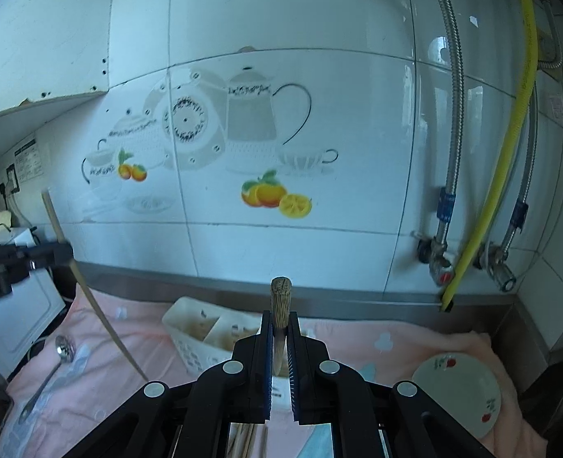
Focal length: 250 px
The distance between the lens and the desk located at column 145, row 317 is 44.3 cm.
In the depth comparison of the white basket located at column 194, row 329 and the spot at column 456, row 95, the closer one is the spot at column 456, row 95.
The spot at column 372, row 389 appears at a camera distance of 6.0 cm.
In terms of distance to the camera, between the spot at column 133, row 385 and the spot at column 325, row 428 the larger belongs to the spot at column 133, row 385.
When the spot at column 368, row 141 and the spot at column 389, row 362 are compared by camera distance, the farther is the spot at column 389, row 362.
